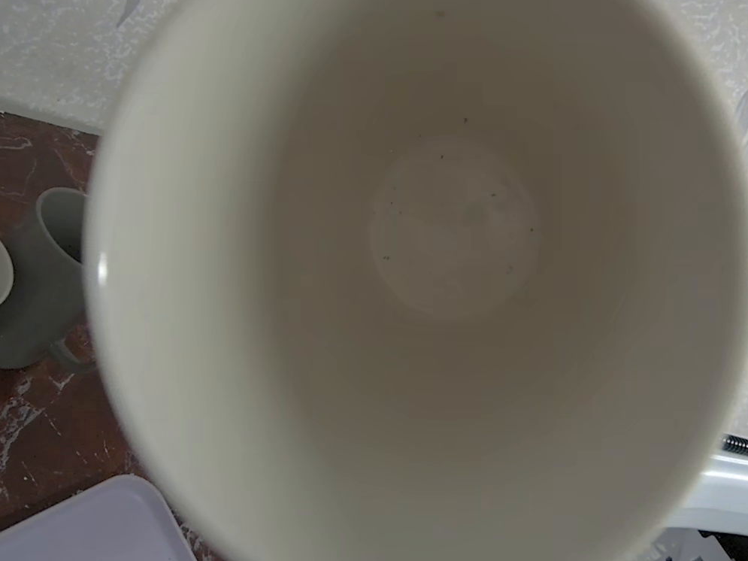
Would a small rightward shift of the gripper, as seen by the wrist camera, take it toward or away from the grey mug at (25,330)?
Answer:
Away from.
Taking the gripper as zero, is the grey mug at (25,330)'s sideways error toward the camera's right or left?
Answer:
Left.
